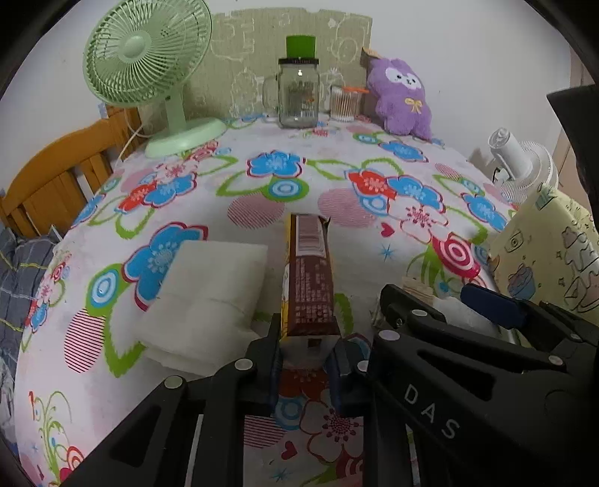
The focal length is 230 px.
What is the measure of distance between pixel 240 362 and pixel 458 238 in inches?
8.73

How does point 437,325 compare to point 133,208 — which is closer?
point 437,325

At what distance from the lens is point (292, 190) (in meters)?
0.23

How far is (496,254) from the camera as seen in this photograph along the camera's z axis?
0.483 ft

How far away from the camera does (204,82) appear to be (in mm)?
369

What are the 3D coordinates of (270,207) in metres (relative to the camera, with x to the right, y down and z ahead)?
(-0.030, -0.051, 0.212)

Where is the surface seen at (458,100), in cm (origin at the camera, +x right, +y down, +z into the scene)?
(46.6, -48.1, 43.6)

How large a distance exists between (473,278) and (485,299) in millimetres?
48

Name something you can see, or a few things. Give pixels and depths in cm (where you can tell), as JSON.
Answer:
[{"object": "white fan", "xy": [520, 165]}, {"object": "folded white cloth", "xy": [210, 296], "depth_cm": 11.8}, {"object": "green desk fan", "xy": [150, 75]}, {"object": "purple plush toy", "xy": [403, 101], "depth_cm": 34.9}, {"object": "green lid", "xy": [301, 47]}, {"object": "cotton swab pot", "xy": [344, 103], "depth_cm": 39.5}]

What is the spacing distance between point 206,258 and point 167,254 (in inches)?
2.41

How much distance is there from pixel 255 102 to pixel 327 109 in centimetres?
17.1

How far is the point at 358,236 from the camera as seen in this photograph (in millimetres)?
188

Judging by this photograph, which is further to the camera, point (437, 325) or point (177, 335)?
point (177, 335)

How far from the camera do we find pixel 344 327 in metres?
0.14

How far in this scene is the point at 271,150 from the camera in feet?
1.00

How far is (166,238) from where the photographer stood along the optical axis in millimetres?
186

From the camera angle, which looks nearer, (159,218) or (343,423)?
(343,423)

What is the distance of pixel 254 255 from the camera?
0.479 ft
